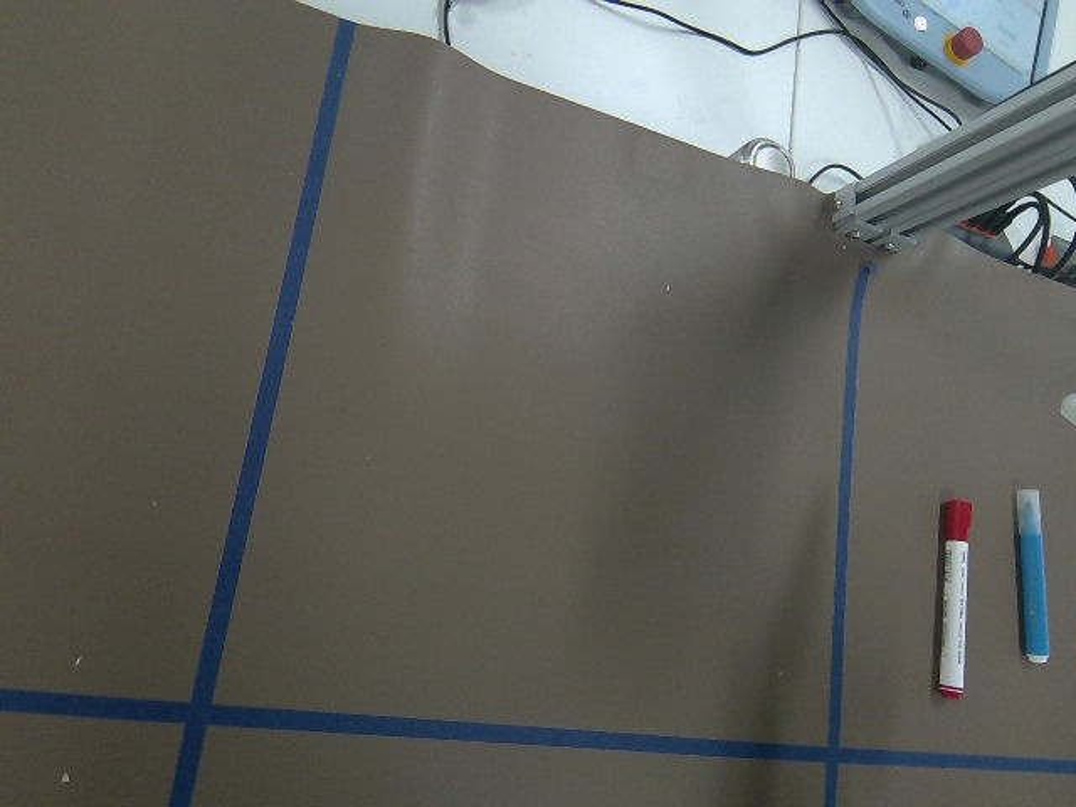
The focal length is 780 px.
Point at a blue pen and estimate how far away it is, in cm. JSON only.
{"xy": [1029, 516], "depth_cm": 61.4}
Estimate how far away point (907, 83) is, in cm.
79.1
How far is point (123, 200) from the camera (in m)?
0.411
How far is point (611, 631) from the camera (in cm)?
47.8
